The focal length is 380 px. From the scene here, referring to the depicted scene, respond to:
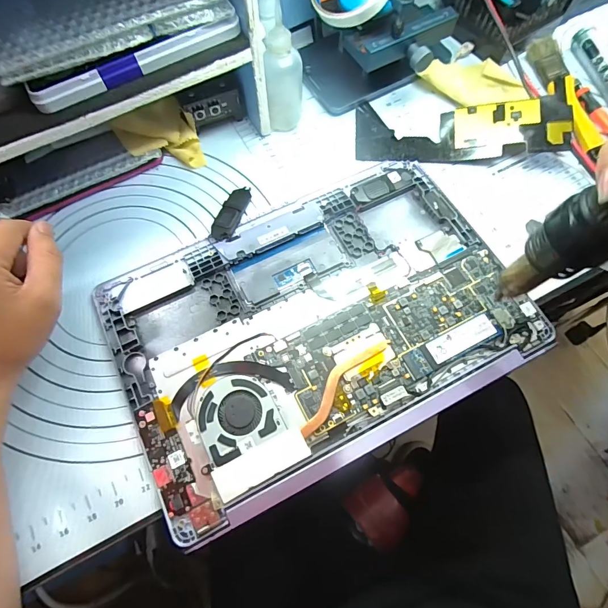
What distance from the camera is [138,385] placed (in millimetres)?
292

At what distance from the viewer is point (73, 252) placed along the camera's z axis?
1.080 ft

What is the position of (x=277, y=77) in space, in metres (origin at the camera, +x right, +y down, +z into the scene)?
(-0.024, -0.207, 0.344)

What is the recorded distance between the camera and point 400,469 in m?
0.590

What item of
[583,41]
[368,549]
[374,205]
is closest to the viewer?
[374,205]

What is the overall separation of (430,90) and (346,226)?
191 millimetres

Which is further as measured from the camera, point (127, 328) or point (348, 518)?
point (348, 518)

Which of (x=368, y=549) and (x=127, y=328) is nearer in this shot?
(x=127, y=328)

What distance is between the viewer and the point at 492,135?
0.371 m

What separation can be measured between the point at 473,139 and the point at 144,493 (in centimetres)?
42.3

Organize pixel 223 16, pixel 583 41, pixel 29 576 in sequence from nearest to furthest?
pixel 29 576, pixel 223 16, pixel 583 41

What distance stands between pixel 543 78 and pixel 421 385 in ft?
1.209

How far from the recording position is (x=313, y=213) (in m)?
0.351

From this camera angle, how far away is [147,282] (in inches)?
12.91

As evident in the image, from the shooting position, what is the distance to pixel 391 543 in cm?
52.5

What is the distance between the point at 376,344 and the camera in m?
0.305

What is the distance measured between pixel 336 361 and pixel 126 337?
17.4cm

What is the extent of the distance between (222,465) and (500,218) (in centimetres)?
32.6

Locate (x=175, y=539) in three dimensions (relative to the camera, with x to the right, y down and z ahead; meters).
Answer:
(-0.088, 0.161, 0.255)

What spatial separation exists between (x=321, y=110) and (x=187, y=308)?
0.255m

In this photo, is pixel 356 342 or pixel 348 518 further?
pixel 348 518

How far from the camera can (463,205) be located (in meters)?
0.371

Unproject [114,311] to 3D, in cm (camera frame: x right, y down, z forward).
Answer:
(-16.0, 0.6, 31.5)
